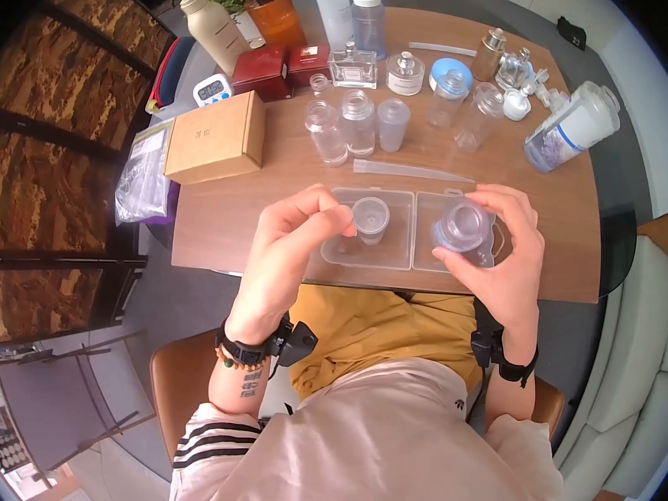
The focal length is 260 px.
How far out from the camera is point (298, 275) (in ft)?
0.61

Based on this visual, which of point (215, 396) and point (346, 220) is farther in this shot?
point (215, 396)

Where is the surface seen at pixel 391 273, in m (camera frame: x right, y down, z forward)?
(0.072, 0.028, 0.312)

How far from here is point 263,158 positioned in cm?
35.0

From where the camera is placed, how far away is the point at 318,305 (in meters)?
0.46

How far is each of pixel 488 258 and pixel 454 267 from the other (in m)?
0.10

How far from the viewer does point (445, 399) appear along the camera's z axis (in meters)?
0.39

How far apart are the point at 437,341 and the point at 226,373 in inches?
15.17

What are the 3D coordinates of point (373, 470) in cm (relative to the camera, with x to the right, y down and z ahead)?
(4.3, 22.0, 18.7)

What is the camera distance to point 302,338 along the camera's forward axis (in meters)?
0.26

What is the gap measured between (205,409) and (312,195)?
34.0 cm

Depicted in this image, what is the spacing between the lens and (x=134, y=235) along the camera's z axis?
1.01m

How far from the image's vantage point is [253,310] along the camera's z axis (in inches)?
7.80

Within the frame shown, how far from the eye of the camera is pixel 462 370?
0.44 meters

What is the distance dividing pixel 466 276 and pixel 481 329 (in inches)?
4.49

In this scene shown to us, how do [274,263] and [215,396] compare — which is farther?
[215,396]

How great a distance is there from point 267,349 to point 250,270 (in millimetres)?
108

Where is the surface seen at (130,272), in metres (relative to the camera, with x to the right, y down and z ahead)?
(-1.054, 0.089, 1.026)

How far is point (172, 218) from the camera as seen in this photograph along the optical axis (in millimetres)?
363

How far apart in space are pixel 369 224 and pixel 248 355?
17.8 cm

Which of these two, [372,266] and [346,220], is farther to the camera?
[372,266]
